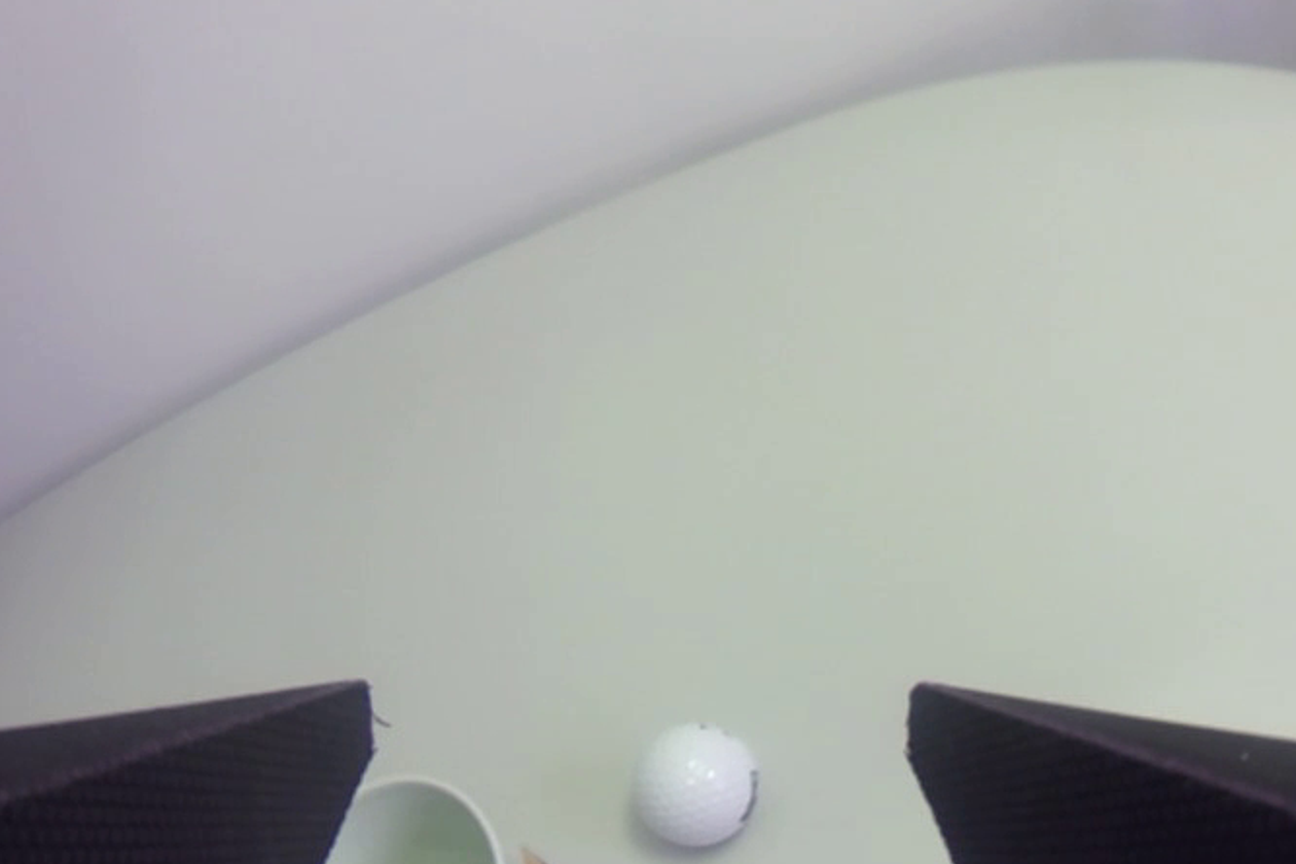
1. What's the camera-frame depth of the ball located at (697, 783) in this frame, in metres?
0.28m.
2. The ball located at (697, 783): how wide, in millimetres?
40mm.
